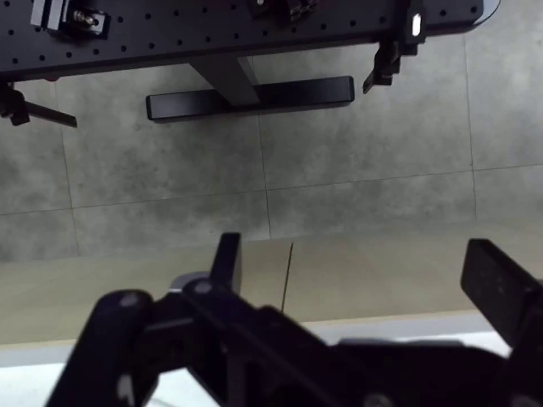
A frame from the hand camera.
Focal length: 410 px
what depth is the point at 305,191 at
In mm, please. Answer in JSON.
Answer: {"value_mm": 1232}
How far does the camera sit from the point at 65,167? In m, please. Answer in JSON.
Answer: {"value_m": 1.27}
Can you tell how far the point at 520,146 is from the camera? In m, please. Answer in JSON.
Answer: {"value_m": 1.17}
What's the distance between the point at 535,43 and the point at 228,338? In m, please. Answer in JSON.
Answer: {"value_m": 1.38}
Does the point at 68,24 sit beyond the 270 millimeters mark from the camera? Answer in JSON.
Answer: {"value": true}
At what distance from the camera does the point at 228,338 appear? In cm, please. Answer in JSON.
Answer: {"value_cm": 9}
